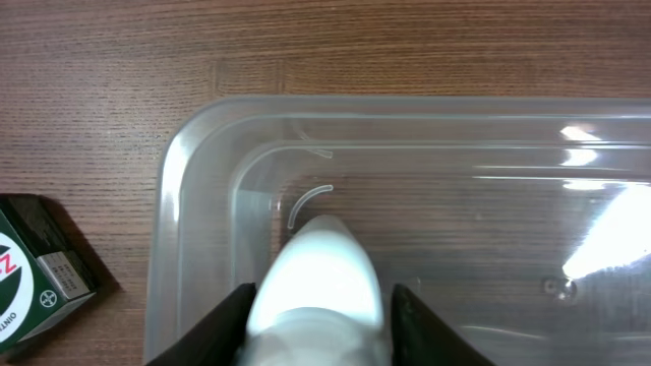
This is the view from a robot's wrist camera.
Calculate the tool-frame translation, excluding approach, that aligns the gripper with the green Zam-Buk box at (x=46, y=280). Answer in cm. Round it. Left by 13 cm, then down by 3 cm.
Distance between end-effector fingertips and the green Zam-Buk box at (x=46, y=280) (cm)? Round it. Roughly 14 cm.
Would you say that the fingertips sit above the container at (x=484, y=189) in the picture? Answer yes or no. No.
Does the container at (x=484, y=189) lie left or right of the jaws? Right.
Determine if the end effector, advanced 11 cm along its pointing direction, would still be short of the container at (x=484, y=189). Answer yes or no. No.
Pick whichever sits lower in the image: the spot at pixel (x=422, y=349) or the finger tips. The spot at pixel (x=422, y=349).
